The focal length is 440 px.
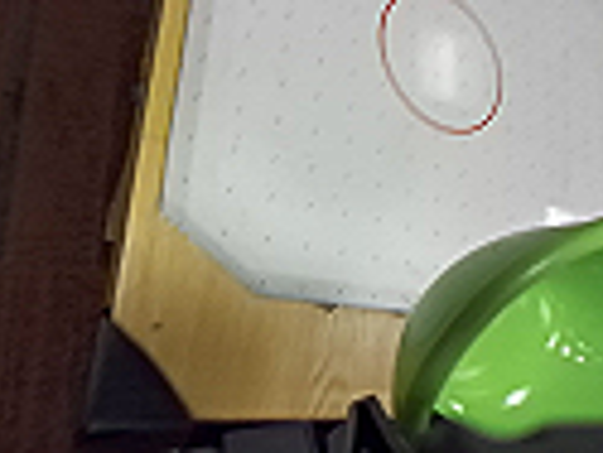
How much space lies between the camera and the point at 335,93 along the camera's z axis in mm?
297

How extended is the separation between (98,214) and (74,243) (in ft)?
0.248

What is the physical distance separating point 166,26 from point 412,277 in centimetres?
22.1

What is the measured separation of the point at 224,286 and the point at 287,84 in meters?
0.135

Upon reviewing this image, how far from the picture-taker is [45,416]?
83.2 cm

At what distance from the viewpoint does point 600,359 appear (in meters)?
0.158

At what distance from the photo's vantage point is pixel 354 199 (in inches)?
11.51

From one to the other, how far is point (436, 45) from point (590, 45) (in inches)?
8.71

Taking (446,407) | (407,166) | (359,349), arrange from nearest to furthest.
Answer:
(446,407), (359,349), (407,166)

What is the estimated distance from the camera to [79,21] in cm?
97.7

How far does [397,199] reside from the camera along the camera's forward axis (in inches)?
12.12

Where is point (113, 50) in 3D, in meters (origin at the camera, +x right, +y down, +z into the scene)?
(-0.426, -0.400, 0.999)

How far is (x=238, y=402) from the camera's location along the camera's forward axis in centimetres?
24.5

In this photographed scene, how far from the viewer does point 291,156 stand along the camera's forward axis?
0.276 metres

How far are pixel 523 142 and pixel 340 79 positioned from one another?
183 millimetres

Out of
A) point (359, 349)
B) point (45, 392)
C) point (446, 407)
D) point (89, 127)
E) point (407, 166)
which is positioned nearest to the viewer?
point (446, 407)

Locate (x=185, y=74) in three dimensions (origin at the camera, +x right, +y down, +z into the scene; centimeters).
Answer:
(-6.6, -8.6, 25.0)

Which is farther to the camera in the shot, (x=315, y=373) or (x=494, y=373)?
(x=315, y=373)

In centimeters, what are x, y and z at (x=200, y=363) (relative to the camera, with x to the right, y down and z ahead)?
(-5.5, 7.4, 23.7)

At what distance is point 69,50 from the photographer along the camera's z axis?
0.959m

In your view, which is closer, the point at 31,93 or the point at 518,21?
the point at 518,21

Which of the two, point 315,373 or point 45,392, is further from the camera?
point 45,392

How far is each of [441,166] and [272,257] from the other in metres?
0.155
